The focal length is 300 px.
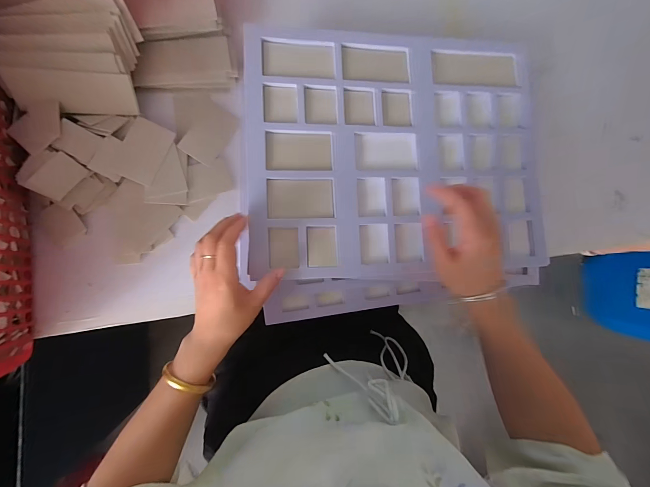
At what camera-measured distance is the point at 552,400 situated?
1.054 ft

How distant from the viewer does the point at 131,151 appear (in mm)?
420

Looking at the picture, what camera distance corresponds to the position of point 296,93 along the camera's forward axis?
0.409m

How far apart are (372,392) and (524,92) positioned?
1.602 feet

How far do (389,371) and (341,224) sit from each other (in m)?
0.218

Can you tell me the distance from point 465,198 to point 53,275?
54.0 centimetres

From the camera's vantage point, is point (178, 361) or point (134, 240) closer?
point (178, 361)

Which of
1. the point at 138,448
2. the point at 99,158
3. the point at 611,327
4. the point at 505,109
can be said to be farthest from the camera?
the point at 611,327

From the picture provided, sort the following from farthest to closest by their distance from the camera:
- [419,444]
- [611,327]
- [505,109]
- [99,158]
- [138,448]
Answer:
[611,327], [505,109], [99,158], [138,448], [419,444]

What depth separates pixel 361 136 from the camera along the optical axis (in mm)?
423

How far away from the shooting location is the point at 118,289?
0.425m

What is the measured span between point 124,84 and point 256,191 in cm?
22.9

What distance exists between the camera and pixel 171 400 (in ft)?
1.060

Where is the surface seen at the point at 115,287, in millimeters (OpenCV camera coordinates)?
(-298, 62, 424)

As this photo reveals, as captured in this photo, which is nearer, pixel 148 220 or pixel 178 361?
pixel 178 361

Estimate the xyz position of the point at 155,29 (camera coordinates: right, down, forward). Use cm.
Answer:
(-23.9, -30.1, 42.1)

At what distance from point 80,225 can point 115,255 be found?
0.205 feet

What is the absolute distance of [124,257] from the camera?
0.426m

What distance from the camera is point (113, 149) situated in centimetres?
41.0

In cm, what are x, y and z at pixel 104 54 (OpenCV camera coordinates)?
(-27.8, -23.9, 37.7)

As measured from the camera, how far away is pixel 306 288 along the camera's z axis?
1.429 ft

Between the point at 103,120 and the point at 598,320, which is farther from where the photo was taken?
the point at 598,320
